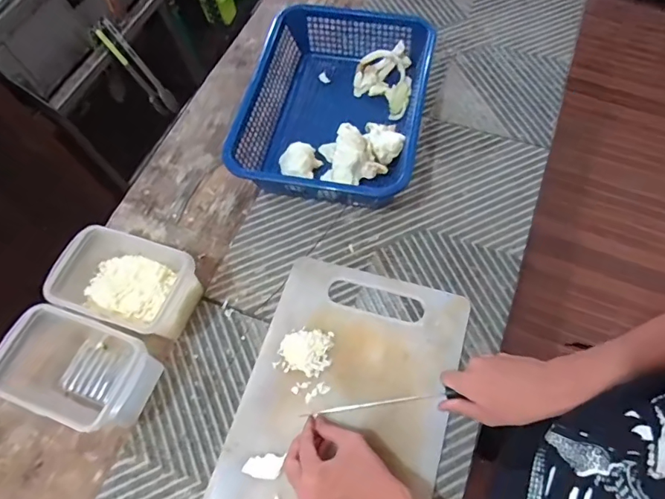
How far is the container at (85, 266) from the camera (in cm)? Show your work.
Opposite edges: (58, 258), (196, 304)
Physical size ≈ 18.5 cm
Size in pixels = √((196 - 58)² + (304 - 258)²) = 145 px
Focal length ≈ 460 px
Depth = focal length × physical size / size in pixels = 460 × 18.5 / 145 = 58.7 cm
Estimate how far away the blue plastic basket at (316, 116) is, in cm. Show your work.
Opposite edges: (344, 7), (312, 197)
Physical size ≈ 29.3 cm
Size in pixels = √((344 - 312)² + (197 - 7)²) = 193 px
Depth = focal length × physical size / size in pixels = 460 × 29.3 / 193 = 69.8 cm
